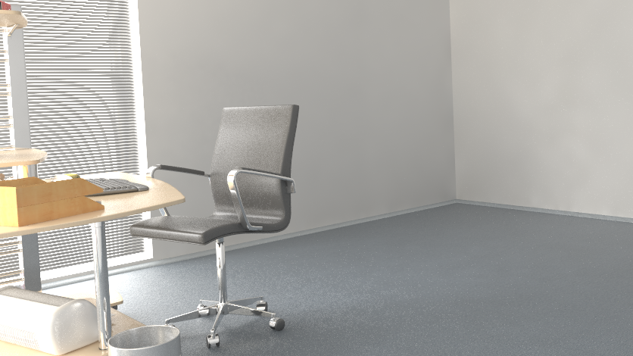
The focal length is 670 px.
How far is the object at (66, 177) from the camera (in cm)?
321.0
